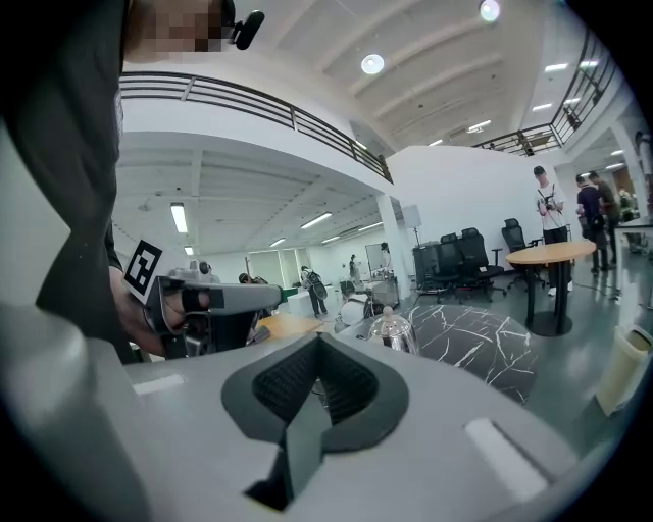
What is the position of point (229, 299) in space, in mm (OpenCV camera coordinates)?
(-91, 39, 130)

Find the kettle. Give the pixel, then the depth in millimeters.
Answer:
(392,331), 321 millimeters

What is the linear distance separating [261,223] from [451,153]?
5.282 metres

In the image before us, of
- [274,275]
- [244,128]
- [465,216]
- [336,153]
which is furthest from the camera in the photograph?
[274,275]

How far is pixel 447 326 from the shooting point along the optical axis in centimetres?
52.5

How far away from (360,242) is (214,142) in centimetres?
521.9

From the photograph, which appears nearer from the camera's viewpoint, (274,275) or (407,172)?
(407,172)

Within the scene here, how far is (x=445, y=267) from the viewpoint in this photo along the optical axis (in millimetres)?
2500

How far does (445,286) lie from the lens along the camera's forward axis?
247.0 centimetres

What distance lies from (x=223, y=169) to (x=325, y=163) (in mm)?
1541

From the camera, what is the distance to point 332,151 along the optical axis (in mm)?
2256

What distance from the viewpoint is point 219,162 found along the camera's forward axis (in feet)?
5.642

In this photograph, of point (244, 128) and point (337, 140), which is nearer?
point (244, 128)

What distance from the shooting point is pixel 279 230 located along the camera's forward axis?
16.374 ft

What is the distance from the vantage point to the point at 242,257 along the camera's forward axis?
5768mm

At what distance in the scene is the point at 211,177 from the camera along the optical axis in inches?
76.21

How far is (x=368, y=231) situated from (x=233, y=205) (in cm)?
454.3

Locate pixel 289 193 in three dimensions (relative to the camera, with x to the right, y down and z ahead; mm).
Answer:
(-744, -1347, 3026)
